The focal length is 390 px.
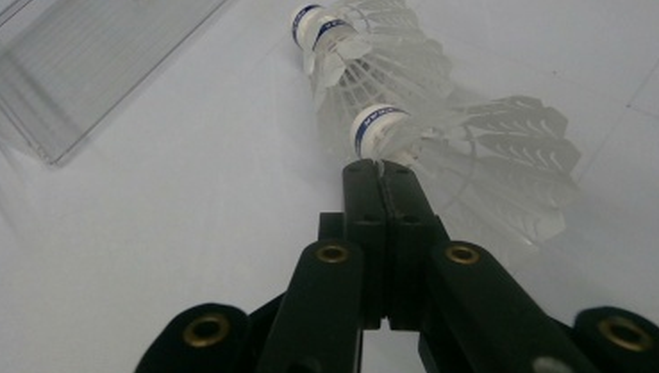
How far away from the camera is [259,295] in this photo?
175 millimetres

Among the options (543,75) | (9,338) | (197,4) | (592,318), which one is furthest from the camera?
(197,4)

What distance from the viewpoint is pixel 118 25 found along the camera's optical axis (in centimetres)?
29.1

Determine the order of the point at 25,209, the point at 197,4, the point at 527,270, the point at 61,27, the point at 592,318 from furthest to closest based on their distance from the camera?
the point at 61,27 → the point at 197,4 → the point at 25,209 → the point at 527,270 → the point at 592,318

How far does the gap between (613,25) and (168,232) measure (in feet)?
0.806

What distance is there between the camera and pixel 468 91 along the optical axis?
190 mm

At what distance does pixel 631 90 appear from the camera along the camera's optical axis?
16.8 centimetres

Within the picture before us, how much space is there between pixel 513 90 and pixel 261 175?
0.132 meters

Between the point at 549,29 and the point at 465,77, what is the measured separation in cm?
5.0

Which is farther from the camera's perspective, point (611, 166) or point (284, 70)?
point (284, 70)

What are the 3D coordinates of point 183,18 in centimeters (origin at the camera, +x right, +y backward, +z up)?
(-10.3, -27.4, 11.8)

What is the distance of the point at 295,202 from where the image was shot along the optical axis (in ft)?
0.624

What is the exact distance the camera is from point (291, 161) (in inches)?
7.91

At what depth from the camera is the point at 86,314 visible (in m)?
0.196

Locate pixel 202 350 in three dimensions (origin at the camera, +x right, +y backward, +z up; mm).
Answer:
(-18, -55, -23)

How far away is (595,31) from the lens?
18.5 cm

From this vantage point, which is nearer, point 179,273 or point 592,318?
point 592,318

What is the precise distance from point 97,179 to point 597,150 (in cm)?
26.3

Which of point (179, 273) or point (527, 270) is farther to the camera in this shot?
point (179, 273)

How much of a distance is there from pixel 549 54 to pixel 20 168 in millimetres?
321

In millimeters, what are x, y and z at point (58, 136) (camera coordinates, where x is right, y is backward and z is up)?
(-177, -258, 33)

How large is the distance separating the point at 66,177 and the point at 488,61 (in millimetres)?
253

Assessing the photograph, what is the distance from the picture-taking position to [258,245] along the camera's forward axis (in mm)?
186
